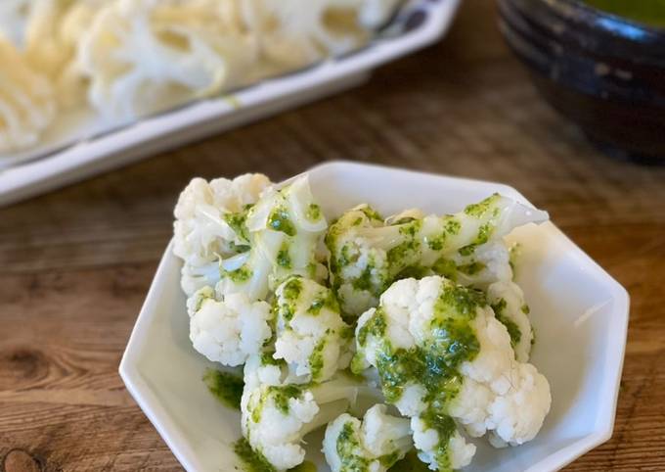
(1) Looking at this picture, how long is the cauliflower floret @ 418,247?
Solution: 2.4 inches
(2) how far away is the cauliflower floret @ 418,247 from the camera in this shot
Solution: 13.0 inches
